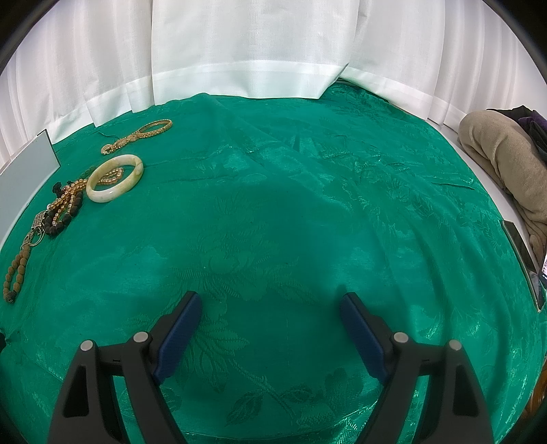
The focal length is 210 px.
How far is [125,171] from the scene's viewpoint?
8.09 inches

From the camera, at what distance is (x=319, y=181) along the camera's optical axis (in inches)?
7.35

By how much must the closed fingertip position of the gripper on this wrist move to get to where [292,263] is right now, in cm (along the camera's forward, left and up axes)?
(0.5, -1.4, 1.9)

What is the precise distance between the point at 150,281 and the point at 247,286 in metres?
0.066

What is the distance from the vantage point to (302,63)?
1.076 ft

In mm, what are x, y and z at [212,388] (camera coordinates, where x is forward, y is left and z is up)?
(85, 30, -79)

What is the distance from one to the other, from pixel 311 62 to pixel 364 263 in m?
0.434

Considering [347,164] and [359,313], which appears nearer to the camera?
[359,313]

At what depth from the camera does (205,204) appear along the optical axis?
0.546 feet

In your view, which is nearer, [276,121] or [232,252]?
[232,252]

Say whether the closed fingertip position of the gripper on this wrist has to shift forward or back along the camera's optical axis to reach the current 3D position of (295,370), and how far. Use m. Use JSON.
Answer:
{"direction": "back", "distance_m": 0.037}

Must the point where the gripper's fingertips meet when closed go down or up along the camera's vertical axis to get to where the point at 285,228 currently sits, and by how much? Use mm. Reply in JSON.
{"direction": "up", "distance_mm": 42}

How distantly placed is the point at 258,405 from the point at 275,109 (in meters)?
0.389

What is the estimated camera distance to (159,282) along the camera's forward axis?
0.397ft

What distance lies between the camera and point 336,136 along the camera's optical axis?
0.254m

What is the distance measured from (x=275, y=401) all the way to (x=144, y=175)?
0.797 ft

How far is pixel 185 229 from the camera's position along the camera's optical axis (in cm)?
15.0

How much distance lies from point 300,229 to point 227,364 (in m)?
0.103

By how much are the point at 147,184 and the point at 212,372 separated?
18.7 centimetres

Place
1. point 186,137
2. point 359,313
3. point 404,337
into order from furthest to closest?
point 186,137 → point 359,313 → point 404,337

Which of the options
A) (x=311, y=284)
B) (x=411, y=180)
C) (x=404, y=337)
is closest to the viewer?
(x=404, y=337)

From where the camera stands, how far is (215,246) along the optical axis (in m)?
0.141

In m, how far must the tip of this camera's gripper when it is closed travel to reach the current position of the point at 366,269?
0.066

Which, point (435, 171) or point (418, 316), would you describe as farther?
point (435, 171)

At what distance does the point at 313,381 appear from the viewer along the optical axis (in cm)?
8.8

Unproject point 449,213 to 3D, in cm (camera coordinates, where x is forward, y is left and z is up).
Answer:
(16.7, -19.7, 2.5)

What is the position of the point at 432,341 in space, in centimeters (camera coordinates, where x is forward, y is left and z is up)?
(9.2, -10.5, -6.8)
